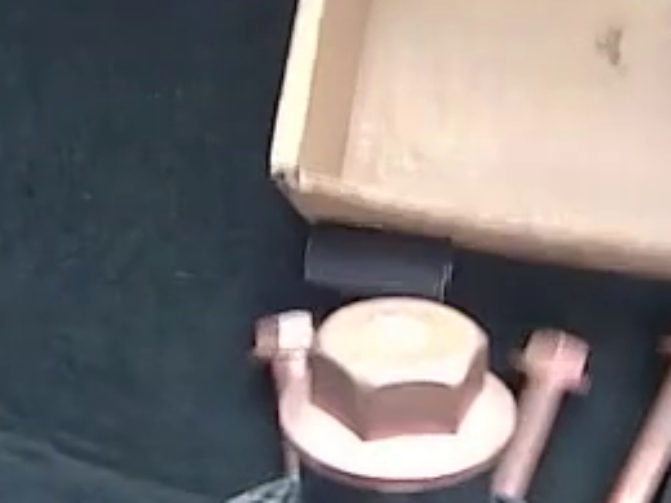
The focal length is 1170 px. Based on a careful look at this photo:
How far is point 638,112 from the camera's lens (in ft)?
0.997

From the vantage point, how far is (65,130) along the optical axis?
334 mm

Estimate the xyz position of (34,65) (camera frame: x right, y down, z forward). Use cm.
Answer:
(-8.4, -5.2, 34.1)

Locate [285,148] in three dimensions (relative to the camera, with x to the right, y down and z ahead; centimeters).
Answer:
(-1.1, -2.3, 26.3)

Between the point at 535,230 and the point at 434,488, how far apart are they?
0.539ft

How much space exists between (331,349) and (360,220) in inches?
6.77

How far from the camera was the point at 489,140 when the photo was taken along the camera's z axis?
1.003 ft

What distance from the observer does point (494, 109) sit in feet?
1.010

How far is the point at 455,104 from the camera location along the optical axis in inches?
12.16

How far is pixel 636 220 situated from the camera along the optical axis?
0.295 metres

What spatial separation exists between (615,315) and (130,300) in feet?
0.420

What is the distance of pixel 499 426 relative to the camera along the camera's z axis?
0.376 ft

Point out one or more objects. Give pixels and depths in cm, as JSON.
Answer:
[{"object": "cardboard box", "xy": [349, 37], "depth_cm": 29.6}]

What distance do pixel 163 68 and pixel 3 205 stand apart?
2.27 inches

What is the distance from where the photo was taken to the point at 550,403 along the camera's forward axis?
0.280 meters

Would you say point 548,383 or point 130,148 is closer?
point 548,383

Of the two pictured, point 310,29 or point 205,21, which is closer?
point 310,29
